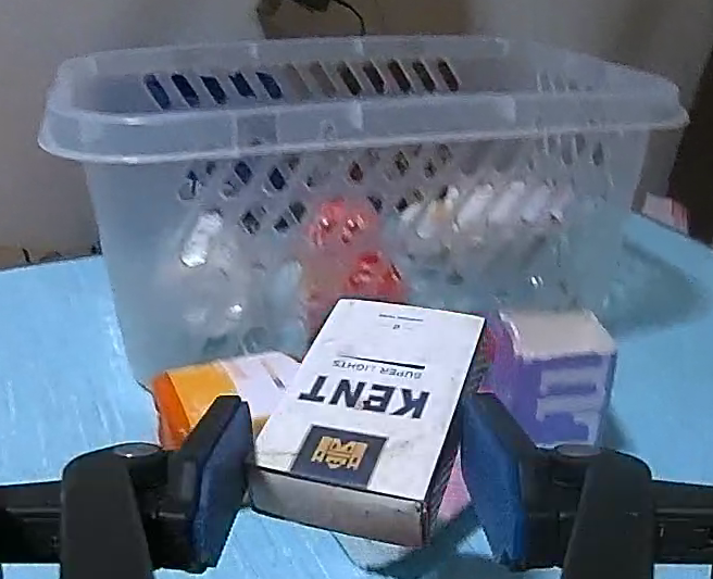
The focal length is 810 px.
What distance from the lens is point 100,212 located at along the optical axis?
0.983ft

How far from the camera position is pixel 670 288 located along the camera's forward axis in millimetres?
452

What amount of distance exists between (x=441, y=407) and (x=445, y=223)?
19.0cm

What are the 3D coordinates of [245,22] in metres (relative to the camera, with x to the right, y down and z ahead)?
(-0.157, -0.373, 1.086)

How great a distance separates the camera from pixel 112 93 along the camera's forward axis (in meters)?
0.415

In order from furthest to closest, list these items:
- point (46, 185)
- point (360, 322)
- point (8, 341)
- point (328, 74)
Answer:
point (46, 185)
point (328, 74)
point (8, 341)
point (360, 322)

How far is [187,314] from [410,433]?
0.626 ft

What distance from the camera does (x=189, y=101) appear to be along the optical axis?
0.438m

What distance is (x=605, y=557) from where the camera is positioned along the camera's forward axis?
0.078 m

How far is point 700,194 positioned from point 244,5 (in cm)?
84.2

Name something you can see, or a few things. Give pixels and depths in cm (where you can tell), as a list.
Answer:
- white cigarette pack (372, 416): 14.7 cm
- purple box (557, 373): 27.4 cm
- clear basket (355, 155)
- orange box (209, 394)

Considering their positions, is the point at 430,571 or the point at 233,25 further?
the point at 233,25

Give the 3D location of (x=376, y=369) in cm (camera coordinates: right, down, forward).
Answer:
(0.4, 1.6, 15.8)

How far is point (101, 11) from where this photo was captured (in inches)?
39.75

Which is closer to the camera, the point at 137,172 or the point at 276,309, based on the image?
the point at 137,172

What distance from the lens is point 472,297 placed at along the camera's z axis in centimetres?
35.7

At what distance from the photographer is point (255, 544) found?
262 mm

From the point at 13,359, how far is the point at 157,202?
141 millimetres
